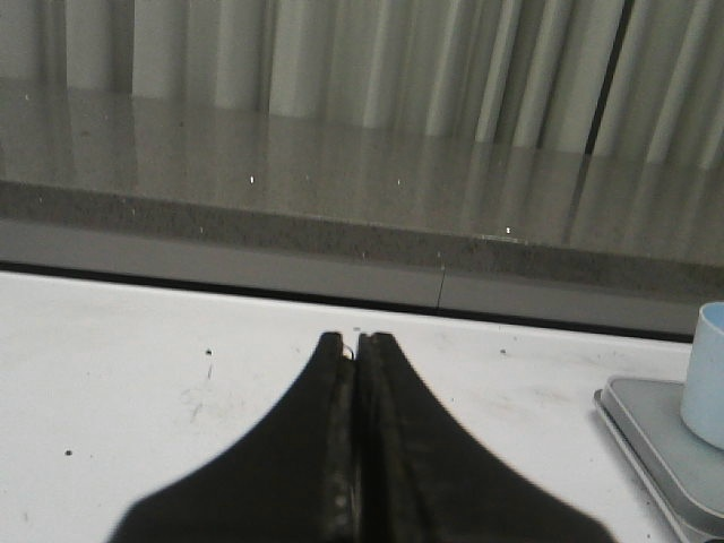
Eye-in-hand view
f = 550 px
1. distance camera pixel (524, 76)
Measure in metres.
Somewhere near 1.141 metres.
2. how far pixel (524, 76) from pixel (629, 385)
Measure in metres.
Best guess: 0.841 metres.
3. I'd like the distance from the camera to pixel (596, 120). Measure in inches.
Looks like 46.1 inches.
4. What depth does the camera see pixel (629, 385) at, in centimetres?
I'd estimate 44.7 centimetres.
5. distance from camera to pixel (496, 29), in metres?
Its depth is about 1.098 metres.
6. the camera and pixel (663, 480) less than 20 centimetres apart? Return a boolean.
False
